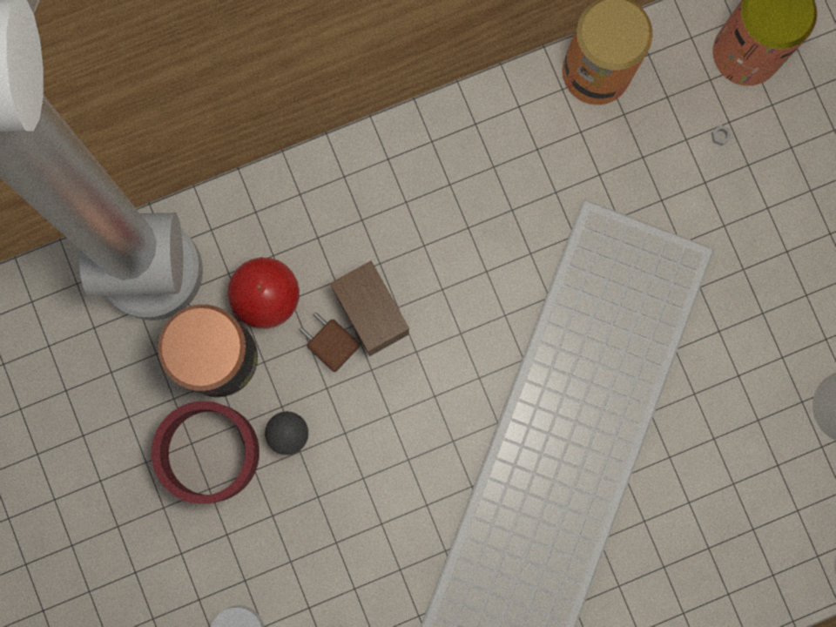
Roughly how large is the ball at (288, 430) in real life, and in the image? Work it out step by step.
True span ≈ 3.8 cm
Opposite edges: (271, 448), (301, 418)
Apparent span = √((301 − 271)² + (448 − 418)²) = 42 px
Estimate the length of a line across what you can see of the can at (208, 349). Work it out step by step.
True span ≈ 7.2 cm
Opposite edges: (184, 387), (231, 316)
Apparent span = √((231 − 184)² + (387 − 316)²) = 85 px
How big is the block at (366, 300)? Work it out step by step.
True span ≈ 7.5 cm
Opposite edges: (350, 271), (390, 344)
Apparent span = √((390 − 350)² + (344 − 271)²) = 83 px
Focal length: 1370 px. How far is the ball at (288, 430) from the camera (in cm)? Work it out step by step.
Depth = focal length × true span / apparent span = 1370 × 3.8 / 42 = 124.0 cm
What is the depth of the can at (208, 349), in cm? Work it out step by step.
Depth = focal length × true span / apparent span = 1370 × 7.2 / 85 = 116.0 cm
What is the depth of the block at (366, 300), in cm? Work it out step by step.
Depth = focal length × true span / apparent span = 1370 × 7.5 / 83 = 123.8 cm
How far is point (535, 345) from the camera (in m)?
1.264
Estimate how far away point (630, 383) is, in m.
1.258
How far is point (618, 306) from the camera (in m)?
1.269
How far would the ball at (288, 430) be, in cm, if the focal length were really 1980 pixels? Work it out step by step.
Depth = focal length × true span / apparent span = 1980 × 3.8 / 42 = 179.1 cm
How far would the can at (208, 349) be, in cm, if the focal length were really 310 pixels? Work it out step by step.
Depth = focal length × true span / apparent span = 310 × 7.2 / 85 = 26.3 cm
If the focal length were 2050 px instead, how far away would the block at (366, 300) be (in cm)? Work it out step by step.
Depth = focal length × true span / apparent span = 2050 × 7.5 / 83 = 185.2 cm
